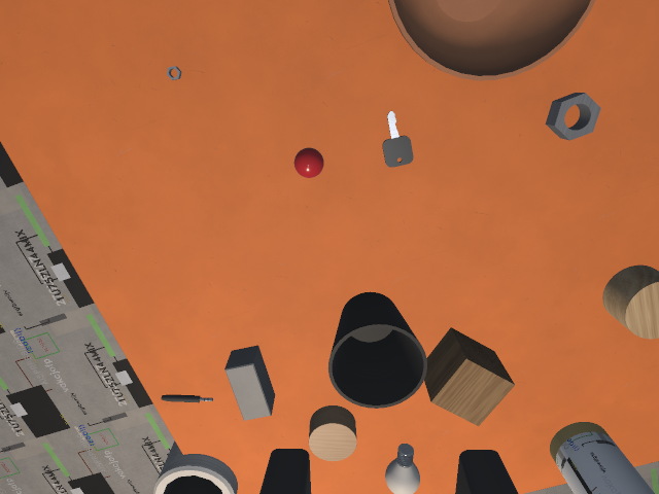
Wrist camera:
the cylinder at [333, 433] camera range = 45.4 cm
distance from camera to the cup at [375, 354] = 42.7 cm
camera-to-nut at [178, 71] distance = 35.7 cm
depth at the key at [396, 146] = 37.9 cm
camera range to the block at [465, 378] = 39.8 cm
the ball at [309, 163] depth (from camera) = 36.2 cm
